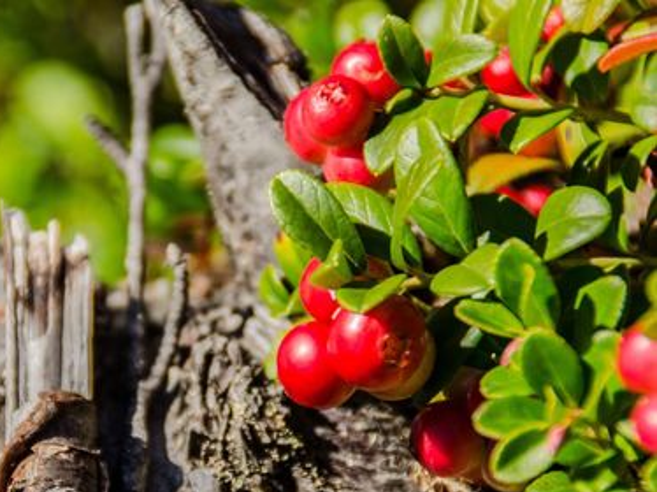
Query: Given the spot at pixel (490, 350) and the spot at pixel (34, 280), return the one closer to the camera.
Result: The spot at pixel (490, 350).
Query: What distance is the green leaf at (433, 194) from the camera at? Round it.
Result: 0.15 metres.
Query: Along the viewing direction, how far away is the small red fruit at (382, 348)? Round it.
Result: 0.14 metres.
Query: Give me the range from the camera to the spot at pixel (512, 134). Round it.
Result: 0.15 metres.
Query: I'm checking: the spot at pixel (540, 368) further than 0.09 metres from the camera?
Result: Yes.
